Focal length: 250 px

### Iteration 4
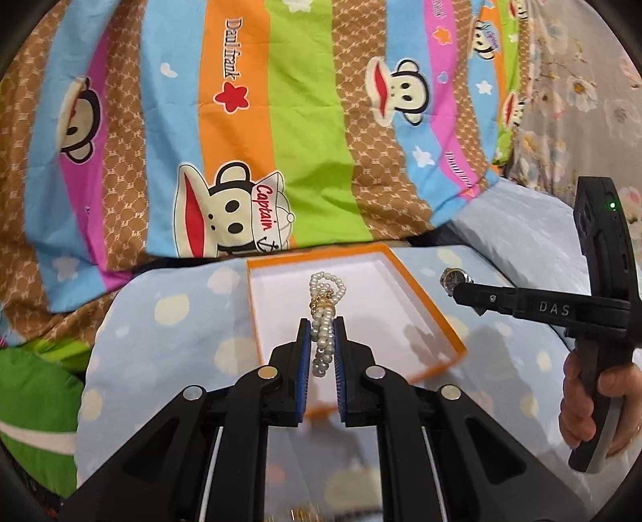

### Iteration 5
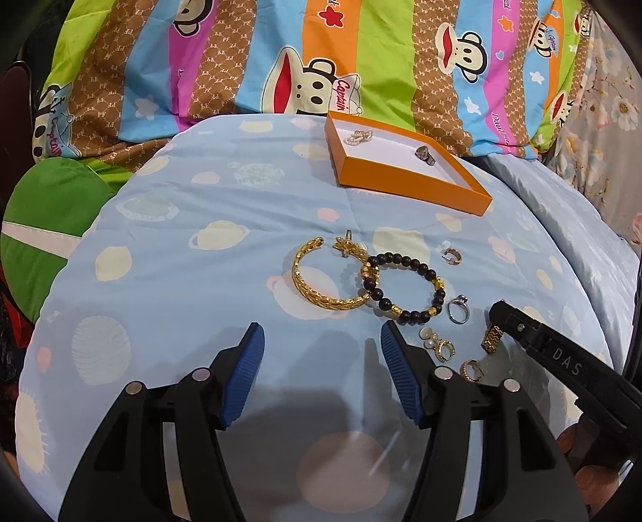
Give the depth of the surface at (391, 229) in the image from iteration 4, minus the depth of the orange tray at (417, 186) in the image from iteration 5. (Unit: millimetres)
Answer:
242 mm

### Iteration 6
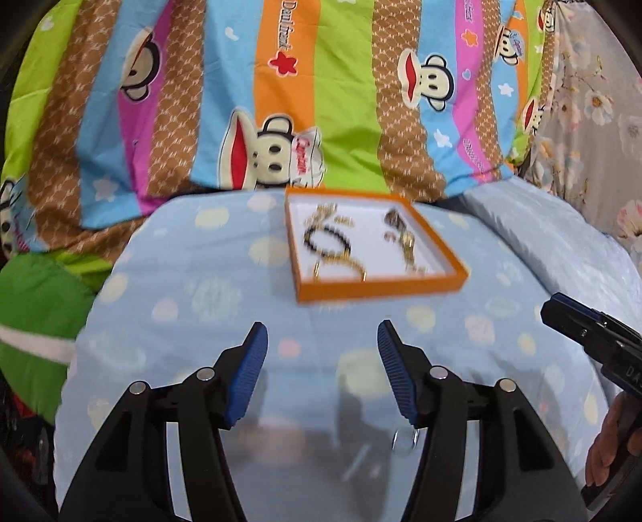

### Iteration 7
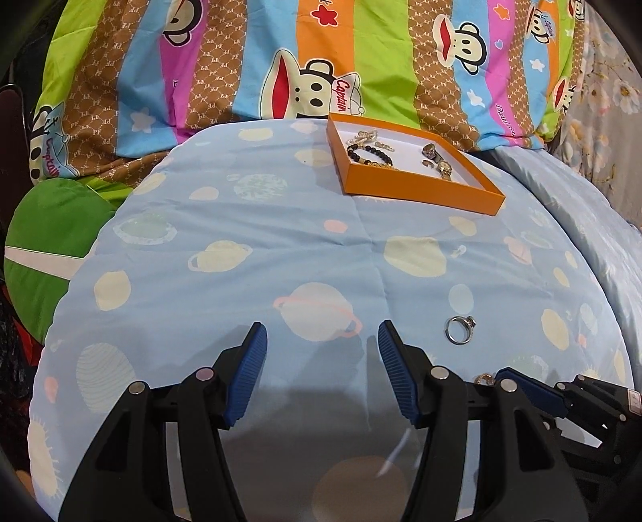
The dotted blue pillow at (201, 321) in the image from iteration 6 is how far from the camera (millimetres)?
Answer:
205 mm

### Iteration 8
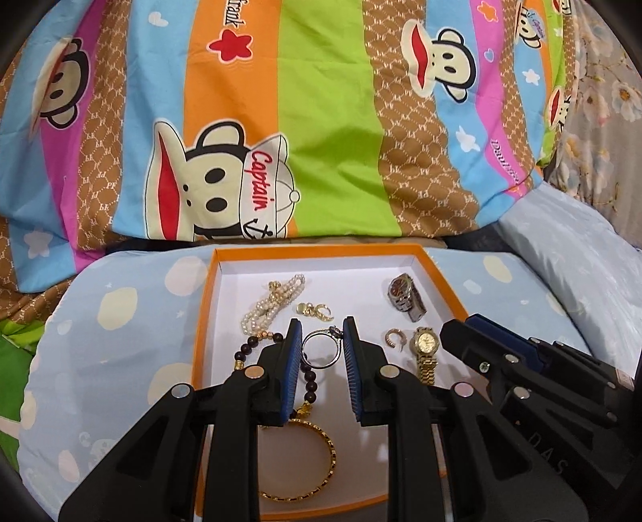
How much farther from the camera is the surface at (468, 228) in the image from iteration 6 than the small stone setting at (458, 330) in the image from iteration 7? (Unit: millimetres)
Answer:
284 mm
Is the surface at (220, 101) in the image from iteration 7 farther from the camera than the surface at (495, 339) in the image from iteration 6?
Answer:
Yes
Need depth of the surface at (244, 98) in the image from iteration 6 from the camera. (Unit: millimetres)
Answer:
379 mm
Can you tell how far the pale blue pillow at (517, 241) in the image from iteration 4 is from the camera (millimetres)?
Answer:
410 mm
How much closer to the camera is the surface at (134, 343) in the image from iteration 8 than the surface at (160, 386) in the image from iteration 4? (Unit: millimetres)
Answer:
36 mm
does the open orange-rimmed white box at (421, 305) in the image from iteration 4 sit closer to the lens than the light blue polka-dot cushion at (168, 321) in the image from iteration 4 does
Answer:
No
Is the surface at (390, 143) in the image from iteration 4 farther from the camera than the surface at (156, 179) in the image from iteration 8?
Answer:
Yes
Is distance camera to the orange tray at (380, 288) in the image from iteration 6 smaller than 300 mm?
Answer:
Yes
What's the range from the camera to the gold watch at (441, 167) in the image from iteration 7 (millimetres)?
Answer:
309 mm
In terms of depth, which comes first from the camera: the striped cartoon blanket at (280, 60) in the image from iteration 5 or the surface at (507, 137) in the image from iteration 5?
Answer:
The striped cartoon blanket at (280, 60) in the image from iteration 5
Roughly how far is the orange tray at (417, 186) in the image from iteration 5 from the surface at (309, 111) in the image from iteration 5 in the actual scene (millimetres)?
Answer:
310 mm
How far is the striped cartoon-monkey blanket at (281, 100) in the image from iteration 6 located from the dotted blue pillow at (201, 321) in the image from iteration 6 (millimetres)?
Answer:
433 mm
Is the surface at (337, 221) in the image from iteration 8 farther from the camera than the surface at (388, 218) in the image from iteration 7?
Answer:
Yes
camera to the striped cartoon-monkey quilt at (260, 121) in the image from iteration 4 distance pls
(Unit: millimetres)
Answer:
386 mm
